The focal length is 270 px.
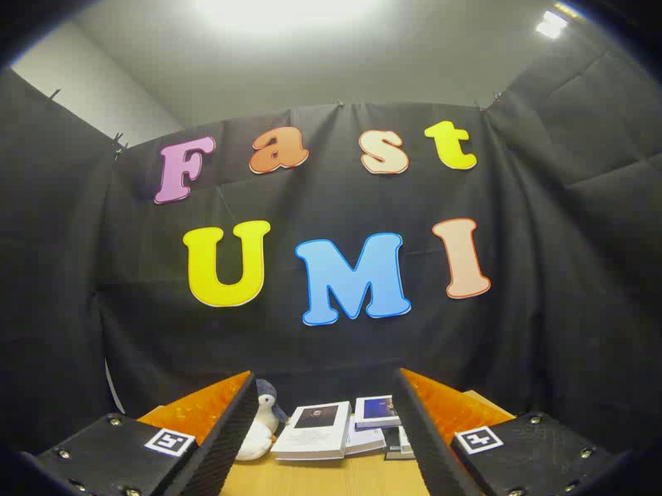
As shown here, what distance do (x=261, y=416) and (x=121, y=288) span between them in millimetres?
813

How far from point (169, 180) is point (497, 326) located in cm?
142.7

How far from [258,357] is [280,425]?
27.7 centimetres

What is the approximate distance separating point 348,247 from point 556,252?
2.239ft

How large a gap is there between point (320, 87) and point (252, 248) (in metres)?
1.978

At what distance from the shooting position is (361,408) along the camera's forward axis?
0.577 m

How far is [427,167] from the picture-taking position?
37.42 inches

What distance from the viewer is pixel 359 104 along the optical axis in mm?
1076

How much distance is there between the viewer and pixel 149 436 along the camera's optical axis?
55 millimetres

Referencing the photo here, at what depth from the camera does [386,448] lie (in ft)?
1.415

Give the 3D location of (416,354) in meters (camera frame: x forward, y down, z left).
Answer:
(0.776, 0.383, -0.272)

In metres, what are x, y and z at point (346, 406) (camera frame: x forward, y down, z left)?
(0.608, 0.477, -0.042)

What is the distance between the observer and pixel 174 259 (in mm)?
904

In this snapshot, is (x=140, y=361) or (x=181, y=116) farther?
(x=181, y=116)

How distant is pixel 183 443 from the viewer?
0.186 ft

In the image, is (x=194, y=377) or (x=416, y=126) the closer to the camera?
(x=194, y=377)

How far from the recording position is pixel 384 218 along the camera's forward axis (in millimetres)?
905

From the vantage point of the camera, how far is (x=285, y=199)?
0.949 meters

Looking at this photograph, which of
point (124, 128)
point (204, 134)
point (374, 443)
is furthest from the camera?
point (124, 128)

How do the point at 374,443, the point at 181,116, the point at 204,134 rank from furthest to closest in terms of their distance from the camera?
the point at 181,116 > the point at 204,134 > the point at 374,443

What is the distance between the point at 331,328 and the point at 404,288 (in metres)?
0.272

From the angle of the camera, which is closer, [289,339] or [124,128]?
[289,339]

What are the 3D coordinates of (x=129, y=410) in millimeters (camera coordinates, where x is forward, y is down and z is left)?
(727, 783, 877)
